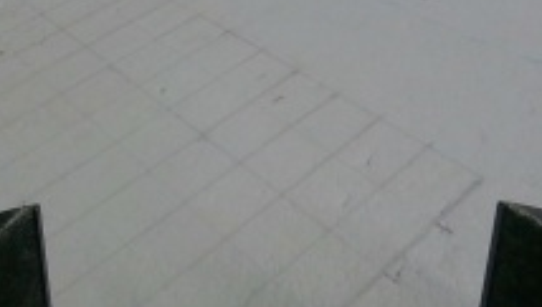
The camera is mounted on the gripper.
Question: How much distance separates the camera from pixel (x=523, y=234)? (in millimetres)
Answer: 94 millimetres

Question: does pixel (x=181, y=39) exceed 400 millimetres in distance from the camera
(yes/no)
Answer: no

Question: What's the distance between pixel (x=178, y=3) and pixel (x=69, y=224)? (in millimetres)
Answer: 127 millimetres

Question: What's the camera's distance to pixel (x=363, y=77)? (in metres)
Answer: 0.214 metres

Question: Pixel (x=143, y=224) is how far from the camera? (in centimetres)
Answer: 16.7 centimetres

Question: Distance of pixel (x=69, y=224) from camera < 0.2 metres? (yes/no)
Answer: yes

